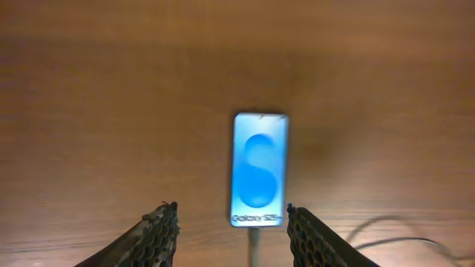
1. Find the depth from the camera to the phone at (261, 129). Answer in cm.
Approximately 32.5 centimetres.
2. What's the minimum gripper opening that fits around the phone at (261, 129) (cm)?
The phone at (261, 129): about 7.4 centimetres.
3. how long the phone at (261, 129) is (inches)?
Best guess, 6.1 inches.
